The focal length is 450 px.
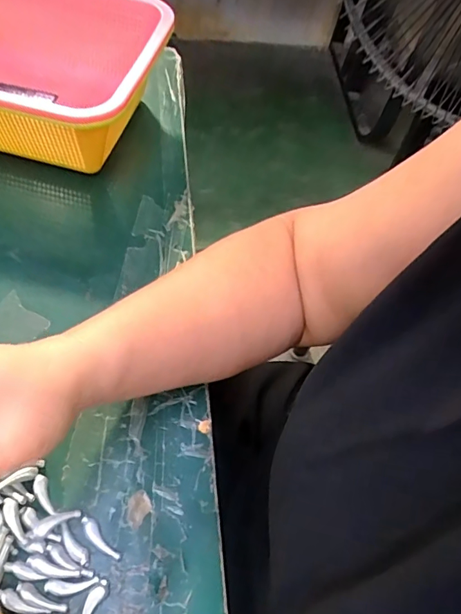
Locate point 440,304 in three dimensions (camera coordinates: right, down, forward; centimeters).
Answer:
(8.5, 0.0, 20.1)

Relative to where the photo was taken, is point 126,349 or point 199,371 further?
point 199,371

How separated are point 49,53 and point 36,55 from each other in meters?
0.015

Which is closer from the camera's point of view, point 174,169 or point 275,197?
point 174,169

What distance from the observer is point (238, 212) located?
153.8 cm

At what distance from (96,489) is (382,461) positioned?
0.168 meters

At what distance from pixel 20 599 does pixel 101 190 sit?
32.7cm

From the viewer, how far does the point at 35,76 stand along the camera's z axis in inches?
19.54

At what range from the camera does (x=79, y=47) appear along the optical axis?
0.479 m

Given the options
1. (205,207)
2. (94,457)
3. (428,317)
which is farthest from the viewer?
(205,207)

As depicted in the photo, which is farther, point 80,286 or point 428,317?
point 80,286

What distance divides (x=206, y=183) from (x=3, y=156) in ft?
4.030

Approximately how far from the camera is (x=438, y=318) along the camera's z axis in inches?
7.91

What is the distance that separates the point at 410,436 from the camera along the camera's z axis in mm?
189

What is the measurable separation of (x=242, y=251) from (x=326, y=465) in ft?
0.514

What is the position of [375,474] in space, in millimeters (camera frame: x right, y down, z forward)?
(60, 70, 192)

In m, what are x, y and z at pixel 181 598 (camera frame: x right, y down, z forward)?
(-0.027, 0.164, 0.237)

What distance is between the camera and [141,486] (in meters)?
0.267

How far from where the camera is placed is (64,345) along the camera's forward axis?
219 mm

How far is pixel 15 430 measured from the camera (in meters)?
0.179

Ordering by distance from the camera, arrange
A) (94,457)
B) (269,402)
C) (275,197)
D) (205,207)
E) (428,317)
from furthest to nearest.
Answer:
1. (275,197)
2. (205,207)
3. (269,402)
4. (94,457)
5. (428,317)

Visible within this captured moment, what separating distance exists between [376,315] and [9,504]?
0.224 metres

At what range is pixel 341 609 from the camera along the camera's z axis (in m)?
0.175
